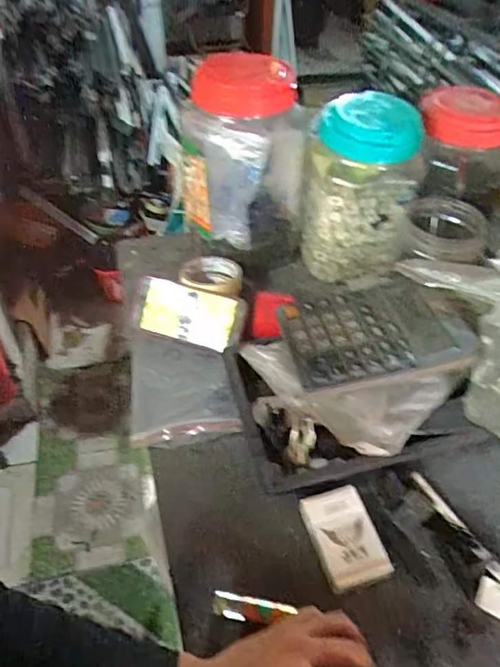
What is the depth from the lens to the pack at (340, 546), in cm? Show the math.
Edge pixels: (326, 492), (365, 585)
Actual size across the view ≈ 10.4 cm
Size in the image = √((365 − 326)² + (585 − 492)²) = 101 px
Focal length ≈ 500 px
Depth = focal length × actual size / size in the image = 500 × 10.4 / 101 = 51.5 cm
